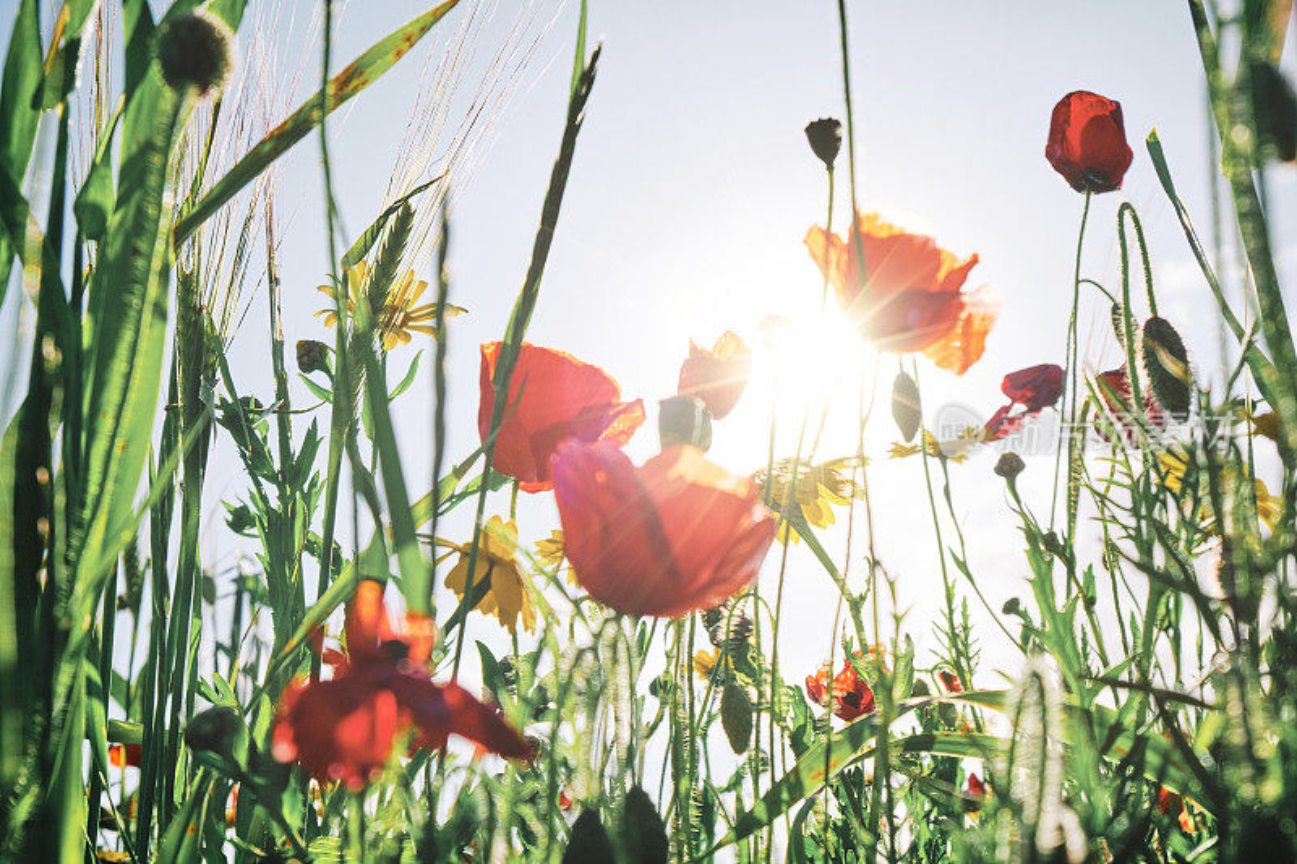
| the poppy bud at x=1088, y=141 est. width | 2.5 cm |
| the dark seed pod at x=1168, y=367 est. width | 0.9 cm |
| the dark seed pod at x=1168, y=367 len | 2.2 cm |
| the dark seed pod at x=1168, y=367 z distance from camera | 23.7 cm |
